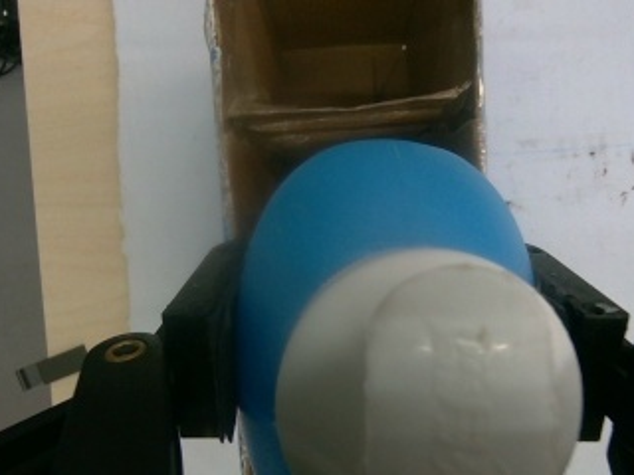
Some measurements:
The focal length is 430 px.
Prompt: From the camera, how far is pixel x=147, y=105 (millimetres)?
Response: Roughly 354 millimetres.

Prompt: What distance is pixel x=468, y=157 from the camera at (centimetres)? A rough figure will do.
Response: Roughly 17 centimetres.

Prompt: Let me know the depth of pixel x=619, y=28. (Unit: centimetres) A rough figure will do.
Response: Roughly 32 centimetres.

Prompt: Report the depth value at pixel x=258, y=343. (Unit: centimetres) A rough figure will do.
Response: Roughly 8 centimetres.

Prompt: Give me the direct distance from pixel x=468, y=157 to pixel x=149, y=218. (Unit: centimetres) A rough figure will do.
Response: Roughly 27 centimetres.

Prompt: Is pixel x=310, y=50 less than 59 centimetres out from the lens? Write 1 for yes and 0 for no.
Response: 1

